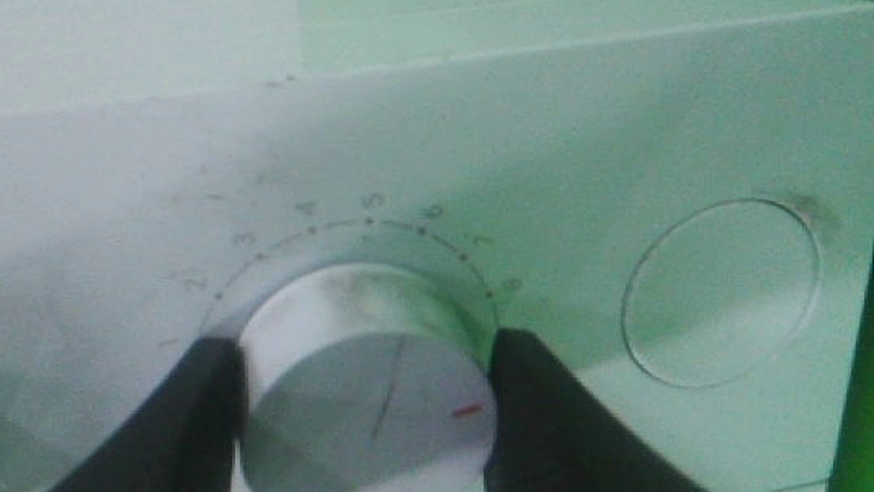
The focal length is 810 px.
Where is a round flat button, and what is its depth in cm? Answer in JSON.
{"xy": [719, 291], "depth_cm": 13.5}
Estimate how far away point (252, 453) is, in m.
0.110
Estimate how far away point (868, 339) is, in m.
0.164
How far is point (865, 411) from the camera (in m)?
0.169
